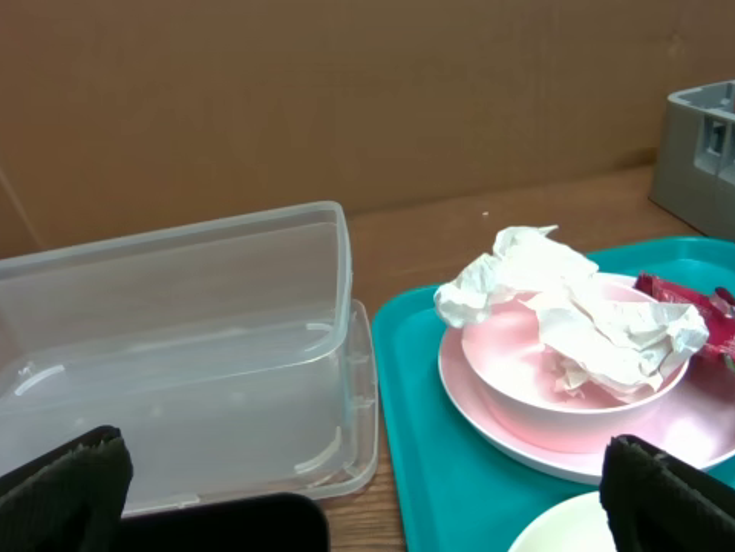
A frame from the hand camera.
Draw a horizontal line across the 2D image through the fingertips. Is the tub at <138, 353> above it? Yes.
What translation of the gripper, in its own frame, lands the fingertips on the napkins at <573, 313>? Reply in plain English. It's 11.3 centimetres right, 6.5 centimetres down and 16.5 centimetres forward.
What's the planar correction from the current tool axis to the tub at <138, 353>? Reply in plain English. To center the tub at <138, 353> on the tool axis, the gripper moves 20.0 centimetres left and 17.8 centimetres down.
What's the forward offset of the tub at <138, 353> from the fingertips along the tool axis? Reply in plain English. 28.8 centimetres or so.
